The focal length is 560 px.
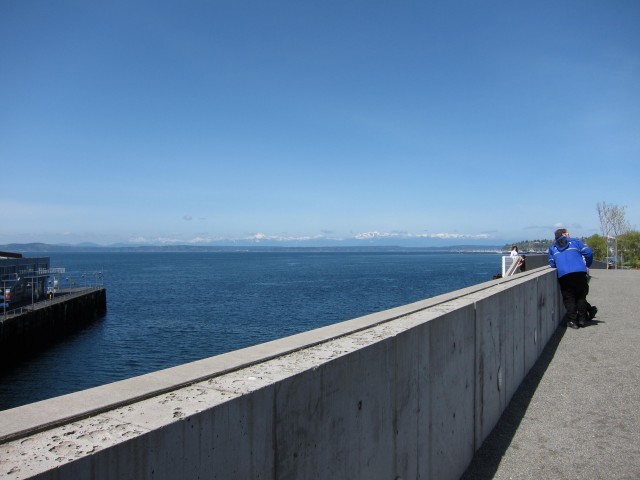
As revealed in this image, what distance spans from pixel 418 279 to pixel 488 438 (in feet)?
237

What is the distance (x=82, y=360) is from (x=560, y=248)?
25.6 metres

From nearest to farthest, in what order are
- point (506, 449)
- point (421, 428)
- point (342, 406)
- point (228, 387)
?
point (228, 387) < point (342, 406) < point (421, 428) < point (506, 449)

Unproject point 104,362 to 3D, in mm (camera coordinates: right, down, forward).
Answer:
(-10796, 6137, 28125)

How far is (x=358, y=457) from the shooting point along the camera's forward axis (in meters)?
3.08

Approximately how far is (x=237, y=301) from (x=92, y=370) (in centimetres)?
2394

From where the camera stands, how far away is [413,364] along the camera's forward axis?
381 centimetres

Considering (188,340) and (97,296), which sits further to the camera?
(97,296)

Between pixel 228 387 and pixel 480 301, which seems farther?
pixel 480 301

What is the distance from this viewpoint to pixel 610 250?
4681cm

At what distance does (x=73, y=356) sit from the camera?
30797 millimetres

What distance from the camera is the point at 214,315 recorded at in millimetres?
40906

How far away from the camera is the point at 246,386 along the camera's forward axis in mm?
2393

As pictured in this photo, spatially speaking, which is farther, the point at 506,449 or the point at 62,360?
the point at 62,360

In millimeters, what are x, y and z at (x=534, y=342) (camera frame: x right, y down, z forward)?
(3251, 1553, 8508)

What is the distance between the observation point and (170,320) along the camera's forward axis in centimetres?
3916

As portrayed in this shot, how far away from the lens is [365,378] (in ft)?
10.4

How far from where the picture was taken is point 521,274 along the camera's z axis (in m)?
11.0

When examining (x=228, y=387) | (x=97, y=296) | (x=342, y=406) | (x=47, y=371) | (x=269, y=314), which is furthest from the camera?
(x=97, y=296)

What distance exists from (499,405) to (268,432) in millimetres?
4476

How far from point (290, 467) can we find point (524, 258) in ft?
49.0

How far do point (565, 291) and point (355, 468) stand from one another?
9.68 m

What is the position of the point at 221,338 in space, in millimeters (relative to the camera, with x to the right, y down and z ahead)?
(-5434, 5434, 30969)
